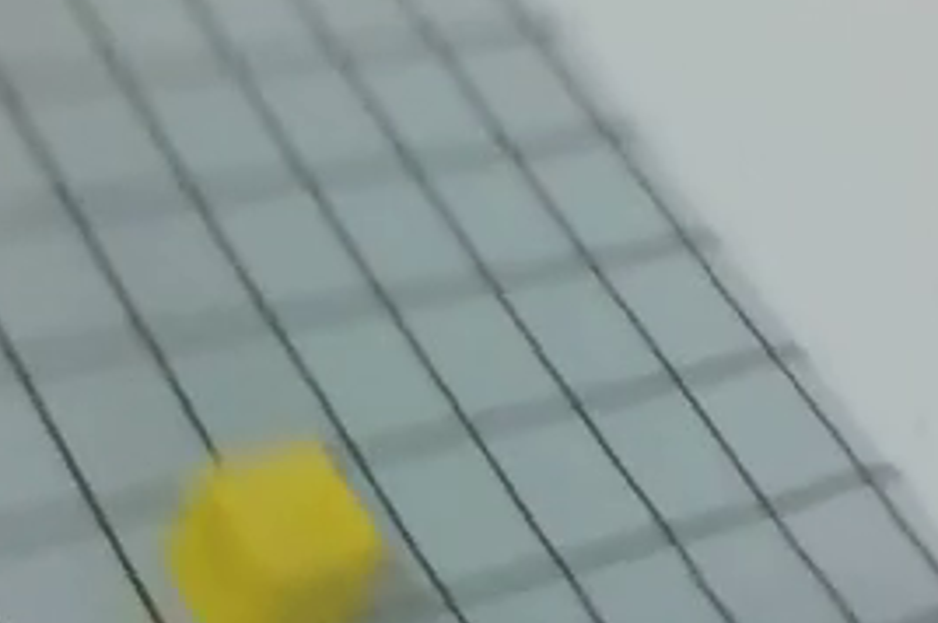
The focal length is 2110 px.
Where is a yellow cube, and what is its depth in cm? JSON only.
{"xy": [278, 551], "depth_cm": 52.5}
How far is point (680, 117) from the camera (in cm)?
73.8
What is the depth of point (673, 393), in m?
0.675
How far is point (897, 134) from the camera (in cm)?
66.3
